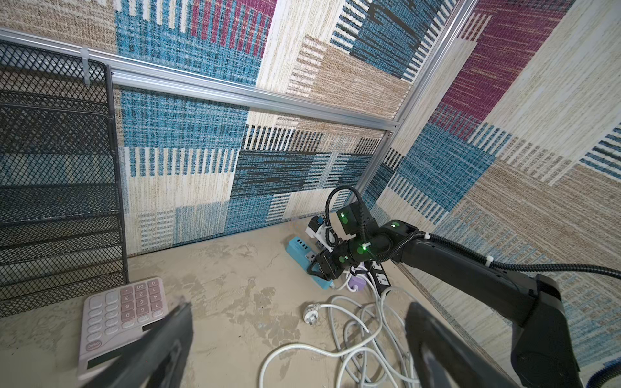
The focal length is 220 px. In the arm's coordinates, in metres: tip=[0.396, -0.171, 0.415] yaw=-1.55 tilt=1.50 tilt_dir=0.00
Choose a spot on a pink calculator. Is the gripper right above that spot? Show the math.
Pink calculator: at (124, 315)
Where the gripper would land: below the picture
Gap right in the picture ≈ -0.202 m
Gap up in the picture ≈ 0.164 m
Picture right, in the arm's axes = (cos(yaw), sin(yaw)) = (cos(-1.55), sin(-1.55)) = (0.021, -1.000)
Picture up, in the arm's axes = (-sin(yaw), cos(yaw)) = (1.000, 0.021)
Move = gap right · picture right + gap up · picture up = -0.202 · (0.021, -1.000) + 0.164 · (1.000, 0.021) = (0.160, 0.205) m
New position = tip + move = (0.396, -0.171) + (0.160, 0.205) = (0.556, 0.034) m
Distance to move = √(0.160² + 0.205²) = 0.260 m
Lined up (within 0.02 m)? 0.260 ≥ 0.02, so no
